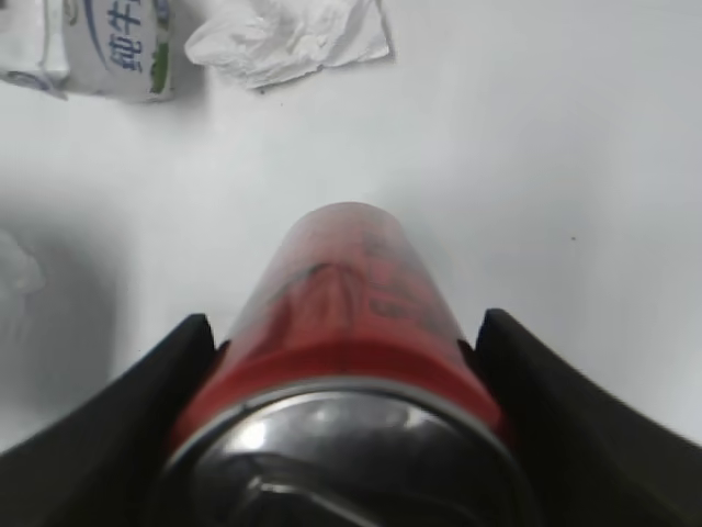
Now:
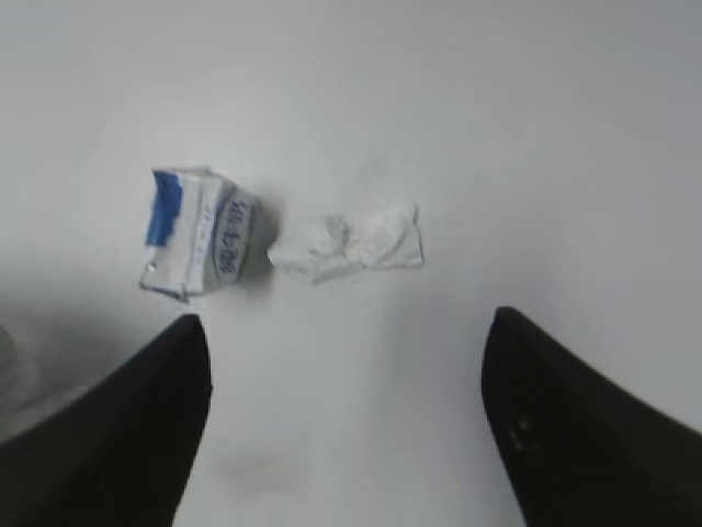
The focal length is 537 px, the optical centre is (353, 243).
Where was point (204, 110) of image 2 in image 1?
out of view
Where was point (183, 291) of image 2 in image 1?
[45, 74]
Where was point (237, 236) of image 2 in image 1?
[135, 22]
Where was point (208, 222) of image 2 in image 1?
out of view
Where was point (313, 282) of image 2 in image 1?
[256, 93]
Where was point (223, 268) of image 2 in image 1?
[118, 61]
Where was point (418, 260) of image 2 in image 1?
[384, 51]
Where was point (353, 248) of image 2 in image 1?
[300, 42]
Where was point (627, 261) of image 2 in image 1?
[658, 34]
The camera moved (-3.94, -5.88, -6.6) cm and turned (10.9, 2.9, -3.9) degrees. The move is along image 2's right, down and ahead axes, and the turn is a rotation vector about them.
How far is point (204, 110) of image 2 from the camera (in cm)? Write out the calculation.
Match in image 1: out of view, so can't triangulate
Estimated depth ≈ 38.3 cm
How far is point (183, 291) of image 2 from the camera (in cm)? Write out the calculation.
Match in image 1: (45, 74)
Lens distortion: small
Without the rotation = (45, 74) rotated by (-10.9, -2.9, 3.9) degrees = (31, 157)
Disparity in x = 31 - 183 = -152 px
Pixels from centre = 31 - 353 = -322 px
Depth = (focal length * move right - pixels from centre * move ahead) / disparity = (537 * (-3.94) - (-322) * (-6.6)) / (-152) = (-2115.78 - 2125.2) / (-152) = -4240.98 / (-152) = 27.9 cm
